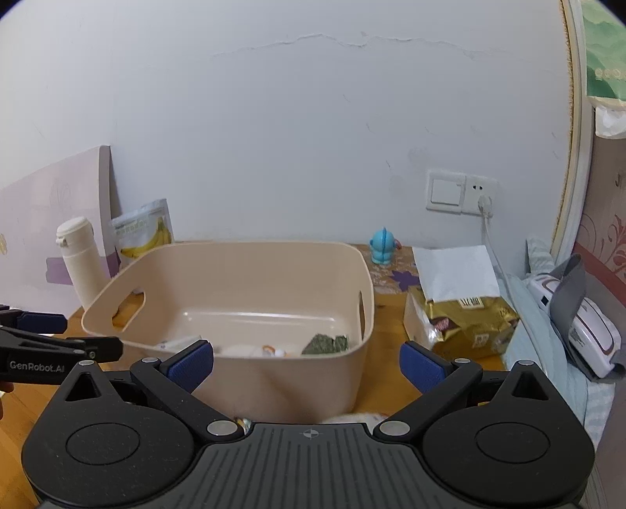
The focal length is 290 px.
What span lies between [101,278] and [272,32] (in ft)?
1.83

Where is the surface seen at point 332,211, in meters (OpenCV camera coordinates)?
(0.047, -0.137, 0.611)

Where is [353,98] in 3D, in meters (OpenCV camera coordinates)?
(0.084, -0.345, 0.489)

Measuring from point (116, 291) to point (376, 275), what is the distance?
0.41 metres

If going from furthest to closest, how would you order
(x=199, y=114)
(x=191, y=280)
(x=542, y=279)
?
(x=199, y=114) → (x=542, y=279) → (x=191, y=280)

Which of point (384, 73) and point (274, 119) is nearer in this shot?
point (384, 73)

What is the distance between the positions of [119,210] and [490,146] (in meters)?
0.92

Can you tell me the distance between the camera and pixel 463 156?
0.51 metres

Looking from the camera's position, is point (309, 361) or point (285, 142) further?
point (285, 142)

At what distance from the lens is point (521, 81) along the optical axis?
0.40m

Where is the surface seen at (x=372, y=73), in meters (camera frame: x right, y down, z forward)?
(0.120, -0.390, 0.459)

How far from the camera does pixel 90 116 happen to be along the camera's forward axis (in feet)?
1.73

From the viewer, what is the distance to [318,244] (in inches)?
14.18

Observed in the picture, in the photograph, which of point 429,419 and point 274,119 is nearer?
point 429,419

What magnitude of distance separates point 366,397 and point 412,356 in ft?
0.66

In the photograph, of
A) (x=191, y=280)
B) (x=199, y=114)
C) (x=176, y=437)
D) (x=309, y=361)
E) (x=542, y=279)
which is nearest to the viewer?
(x=176, y=437)

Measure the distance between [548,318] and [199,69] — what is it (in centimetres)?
81.7

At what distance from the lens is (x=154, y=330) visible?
1.181ft

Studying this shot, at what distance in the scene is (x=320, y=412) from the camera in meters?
0.24

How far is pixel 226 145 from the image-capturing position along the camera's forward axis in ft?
1.84

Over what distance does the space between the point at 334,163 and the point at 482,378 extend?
54.7 centimetres

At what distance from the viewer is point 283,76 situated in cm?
48.0

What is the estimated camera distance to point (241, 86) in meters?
0.49
